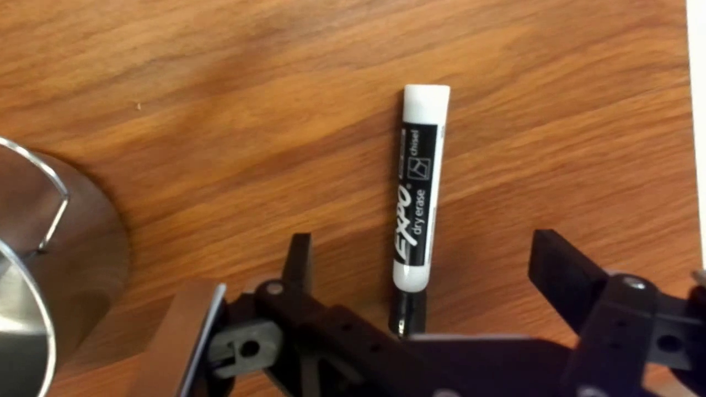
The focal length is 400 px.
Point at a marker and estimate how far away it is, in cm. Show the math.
Position in the image: (425, 111)
Opposite edges: (396, 209), (435, 212)
Span in the image = sqrt((435 - 396)**2 + (212 - 209)**2) = 39 px
Actual span ~ 1.7 cm
Distance from the camera = focal length * actual span / span in the image = 400 * 1.7 / 39 = 17.4 cm
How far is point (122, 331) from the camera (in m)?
0.195
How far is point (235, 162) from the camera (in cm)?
17.8
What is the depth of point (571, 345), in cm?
21.9
